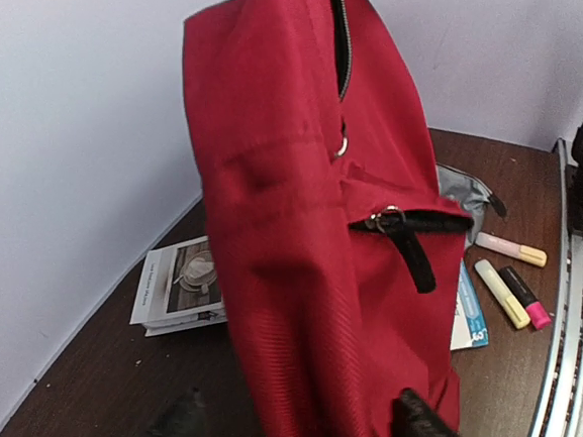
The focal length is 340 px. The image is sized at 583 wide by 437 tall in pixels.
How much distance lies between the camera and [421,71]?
718mm

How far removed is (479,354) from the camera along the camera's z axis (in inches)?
14.02

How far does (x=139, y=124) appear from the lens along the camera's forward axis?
0.606 metres

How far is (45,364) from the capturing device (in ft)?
1.645

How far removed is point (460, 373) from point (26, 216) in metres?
0.685

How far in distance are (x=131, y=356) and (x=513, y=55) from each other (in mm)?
926

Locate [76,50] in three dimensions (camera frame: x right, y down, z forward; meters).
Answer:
(-0.369, -0.292, 0.458)

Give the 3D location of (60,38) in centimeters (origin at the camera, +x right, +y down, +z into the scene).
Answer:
(-38.6, -30.5, 42.6)

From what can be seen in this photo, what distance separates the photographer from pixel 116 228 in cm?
60.9

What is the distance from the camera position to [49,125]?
1.496 feet

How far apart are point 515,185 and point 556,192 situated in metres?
0.086

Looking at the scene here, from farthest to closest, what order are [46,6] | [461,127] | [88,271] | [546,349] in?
[461,127] > [88,271] > [46,6] > [546,349]

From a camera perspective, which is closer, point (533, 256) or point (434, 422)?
point (434, 422)

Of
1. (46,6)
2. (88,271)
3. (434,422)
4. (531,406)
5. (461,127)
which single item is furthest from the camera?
(461,127)

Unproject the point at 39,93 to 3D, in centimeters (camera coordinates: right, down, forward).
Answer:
(-41.0, -20.9, 42.7)

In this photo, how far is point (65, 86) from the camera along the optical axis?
461mm

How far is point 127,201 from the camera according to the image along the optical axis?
0.621 metres

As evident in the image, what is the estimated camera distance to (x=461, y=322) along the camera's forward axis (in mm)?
385

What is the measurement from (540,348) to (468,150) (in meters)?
0.452

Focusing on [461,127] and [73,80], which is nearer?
[73,80]

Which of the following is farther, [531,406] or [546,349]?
[546,349]

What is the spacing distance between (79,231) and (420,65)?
811mm

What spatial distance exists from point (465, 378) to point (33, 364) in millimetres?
726
